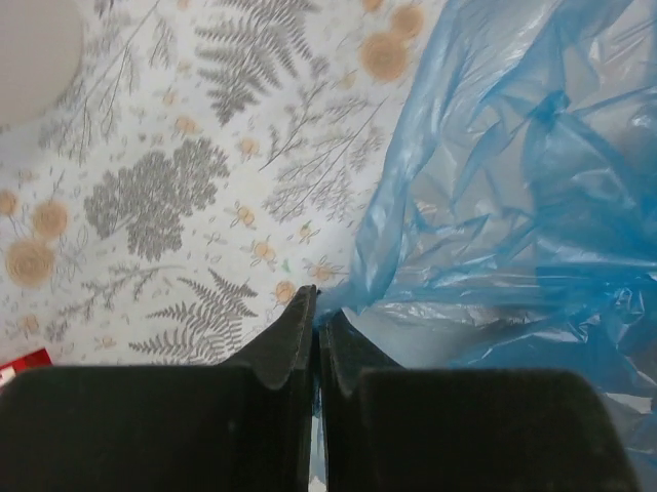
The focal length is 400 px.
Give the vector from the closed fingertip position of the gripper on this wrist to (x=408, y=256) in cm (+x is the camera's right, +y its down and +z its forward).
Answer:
(7.8, -1.2, 20.2)

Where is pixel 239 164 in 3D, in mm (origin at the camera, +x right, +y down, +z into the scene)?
(-73, -77, 362)

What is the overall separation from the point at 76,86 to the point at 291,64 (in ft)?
0.62

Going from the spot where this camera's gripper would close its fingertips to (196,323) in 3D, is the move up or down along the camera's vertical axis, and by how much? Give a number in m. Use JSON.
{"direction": "down", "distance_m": 0.048}

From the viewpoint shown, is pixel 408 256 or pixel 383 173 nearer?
pixel 408 256

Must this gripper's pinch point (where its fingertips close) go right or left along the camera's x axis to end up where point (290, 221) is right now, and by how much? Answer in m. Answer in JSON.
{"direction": "left", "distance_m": 0.026}

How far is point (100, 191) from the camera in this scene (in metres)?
0.35

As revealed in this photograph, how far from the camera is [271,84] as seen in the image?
36.5cm

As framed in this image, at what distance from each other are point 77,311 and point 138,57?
22.9cm

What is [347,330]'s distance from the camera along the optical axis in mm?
101

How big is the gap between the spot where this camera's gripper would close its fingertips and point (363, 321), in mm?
220

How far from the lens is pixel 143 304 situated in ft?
1.16

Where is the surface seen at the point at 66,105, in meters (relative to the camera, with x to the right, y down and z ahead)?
(-0.221, -0.126, 0.346)

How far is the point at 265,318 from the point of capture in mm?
365

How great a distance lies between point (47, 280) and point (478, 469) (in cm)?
40.2

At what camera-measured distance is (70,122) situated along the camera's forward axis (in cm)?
34.7

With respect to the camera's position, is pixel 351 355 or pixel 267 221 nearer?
pixel 351 355

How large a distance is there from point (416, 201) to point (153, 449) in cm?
34.6

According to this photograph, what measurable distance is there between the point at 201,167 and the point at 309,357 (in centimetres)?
30.8

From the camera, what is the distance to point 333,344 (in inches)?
3.57

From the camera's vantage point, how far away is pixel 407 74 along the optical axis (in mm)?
378

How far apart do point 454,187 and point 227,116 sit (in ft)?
0.70

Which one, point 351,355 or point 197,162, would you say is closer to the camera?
point 351,355

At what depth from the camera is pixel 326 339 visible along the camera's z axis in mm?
95

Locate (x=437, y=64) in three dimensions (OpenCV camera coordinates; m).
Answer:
(0.108, -0.172, 0.369)
